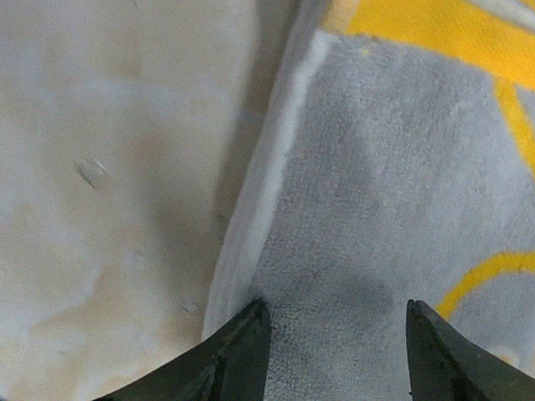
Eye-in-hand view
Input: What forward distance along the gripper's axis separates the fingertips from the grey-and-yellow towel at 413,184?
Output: 3.7 cm.
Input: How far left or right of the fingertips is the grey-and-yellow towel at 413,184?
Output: Right by 2.5 cm.
